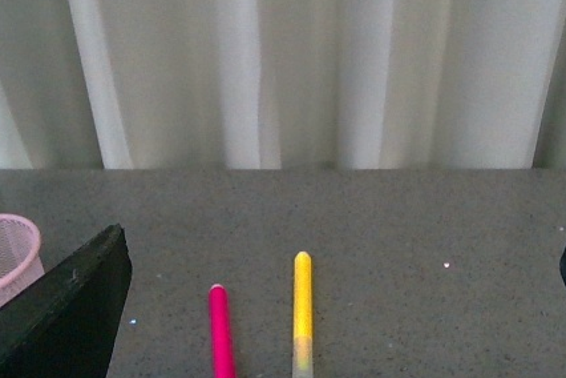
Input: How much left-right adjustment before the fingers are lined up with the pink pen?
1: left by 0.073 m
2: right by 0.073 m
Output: 1
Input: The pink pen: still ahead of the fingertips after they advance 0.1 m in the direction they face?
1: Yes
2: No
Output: 1
